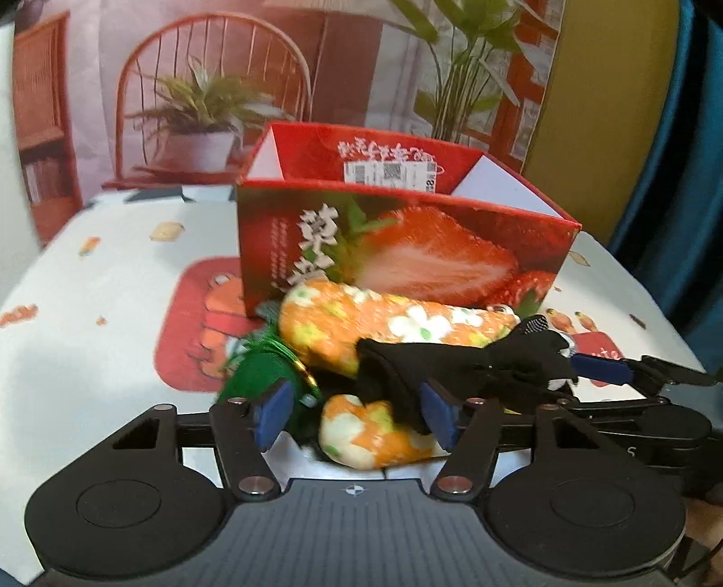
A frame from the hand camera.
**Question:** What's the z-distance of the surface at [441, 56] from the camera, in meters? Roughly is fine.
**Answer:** Approximately 0.51m.

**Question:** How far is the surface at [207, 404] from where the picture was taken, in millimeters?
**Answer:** Approximately 220mm.

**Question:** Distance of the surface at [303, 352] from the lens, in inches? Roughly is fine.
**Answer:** Approximately 8in.

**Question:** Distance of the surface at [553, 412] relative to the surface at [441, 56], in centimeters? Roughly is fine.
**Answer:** Approximately 68cm.

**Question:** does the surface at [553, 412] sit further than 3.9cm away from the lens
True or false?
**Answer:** True.

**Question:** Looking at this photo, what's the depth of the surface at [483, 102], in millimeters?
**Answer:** Approximately 579mm.

